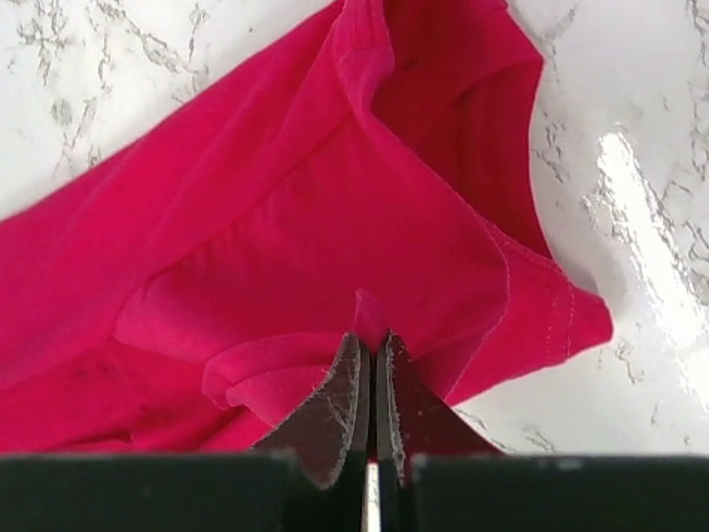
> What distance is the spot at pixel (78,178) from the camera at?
304 millimetres.
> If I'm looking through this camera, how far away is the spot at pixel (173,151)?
275 millimetres.
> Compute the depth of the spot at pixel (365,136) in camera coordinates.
241 millimetres.
